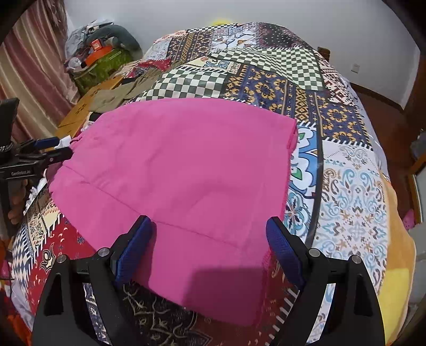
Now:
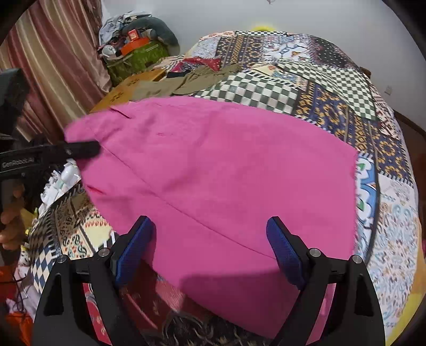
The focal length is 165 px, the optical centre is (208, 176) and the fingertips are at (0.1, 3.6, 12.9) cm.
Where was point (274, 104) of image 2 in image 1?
[202, 92]
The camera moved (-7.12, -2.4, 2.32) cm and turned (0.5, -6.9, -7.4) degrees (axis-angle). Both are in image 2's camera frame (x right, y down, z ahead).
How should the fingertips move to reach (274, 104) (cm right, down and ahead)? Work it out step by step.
In image 1: (202, 92)
Lens distortion: too large to triangulate
Estimated depth ≈ 24.1 cm
Right of the camera ≈ 11.2 cm
Down from the camera ≈ -12.1 cm
Offset = (right, down, depth) − fingertips = (11.2, -12.1, 24.1) − (0.1, 3.6, 12.9) = (11.1, -15.7, 11.2) cm
Between the fingers? no
